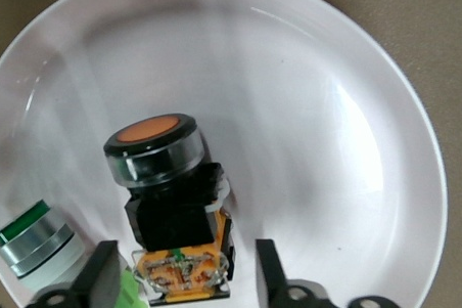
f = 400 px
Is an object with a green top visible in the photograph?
Yes, an object with a green top is visible.
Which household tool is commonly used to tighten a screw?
A screwdriver
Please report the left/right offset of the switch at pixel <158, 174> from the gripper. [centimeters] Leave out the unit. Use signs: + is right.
-0.7
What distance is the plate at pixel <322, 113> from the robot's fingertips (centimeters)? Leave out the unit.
8.1
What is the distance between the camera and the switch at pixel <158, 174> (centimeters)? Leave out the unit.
13.4
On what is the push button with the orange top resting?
On a white plate
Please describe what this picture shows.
The picture shows a push-button switch with an orange top and another with a green top on a round white plate, with dark gripper fingers at the lower edge.
